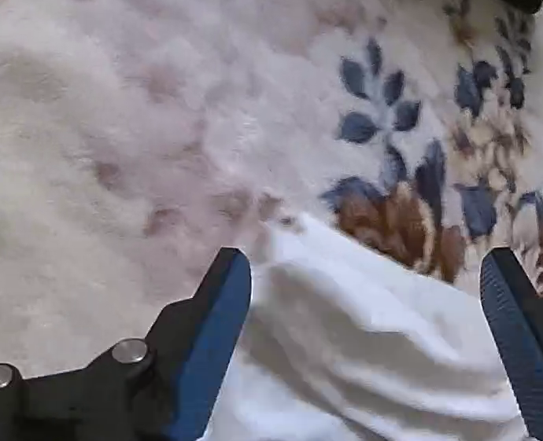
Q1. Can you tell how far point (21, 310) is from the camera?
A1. 16.8 centimetres

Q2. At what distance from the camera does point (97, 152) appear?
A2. 18.4 centimetres

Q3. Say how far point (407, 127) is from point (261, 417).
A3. 18.2 centimetres

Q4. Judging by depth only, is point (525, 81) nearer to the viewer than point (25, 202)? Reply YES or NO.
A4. NO

